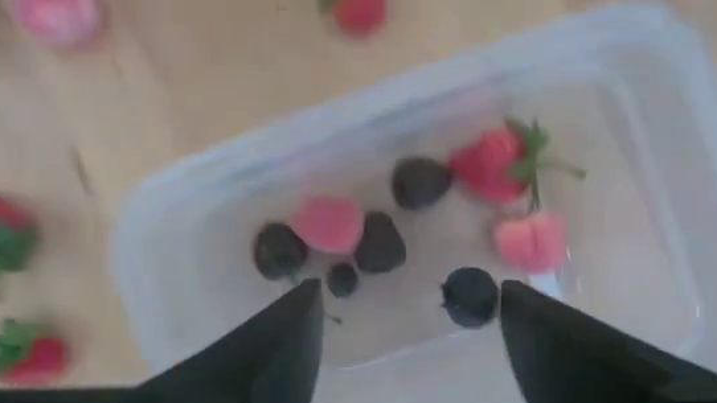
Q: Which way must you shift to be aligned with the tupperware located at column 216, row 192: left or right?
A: Left
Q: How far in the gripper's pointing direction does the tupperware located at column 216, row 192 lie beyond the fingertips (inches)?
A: 4.0 inches
